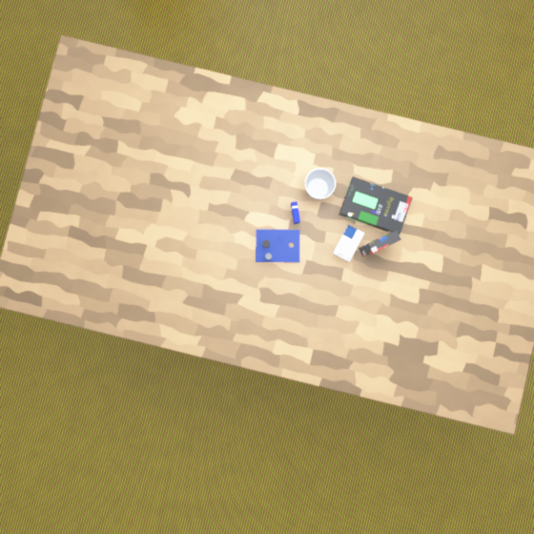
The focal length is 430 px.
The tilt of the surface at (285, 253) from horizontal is 0°.
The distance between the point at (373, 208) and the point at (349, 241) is 4.0 inches.
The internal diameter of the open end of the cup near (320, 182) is 2.8 inches.
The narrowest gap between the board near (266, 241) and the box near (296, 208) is 0.6 inches.
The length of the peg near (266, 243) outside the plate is 0.8 inches.
